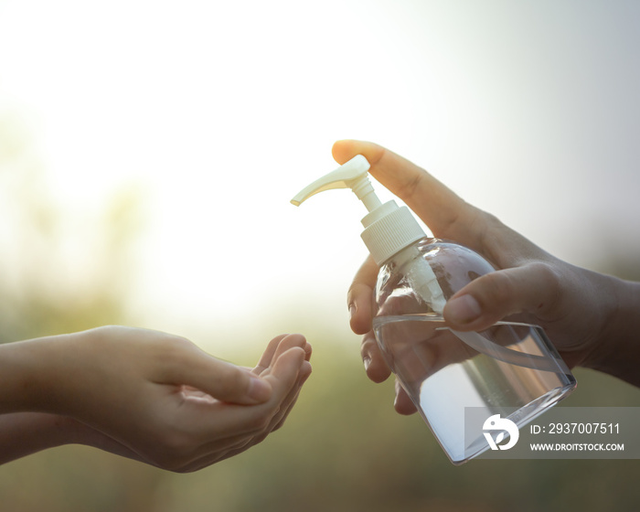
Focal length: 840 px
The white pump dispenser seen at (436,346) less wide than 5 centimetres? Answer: No.
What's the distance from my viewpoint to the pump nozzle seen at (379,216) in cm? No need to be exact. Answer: ~41 centimetres.
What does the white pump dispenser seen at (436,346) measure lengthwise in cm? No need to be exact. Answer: ~16 centimetres.
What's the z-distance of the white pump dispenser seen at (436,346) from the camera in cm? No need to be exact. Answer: ~42 centimetres.
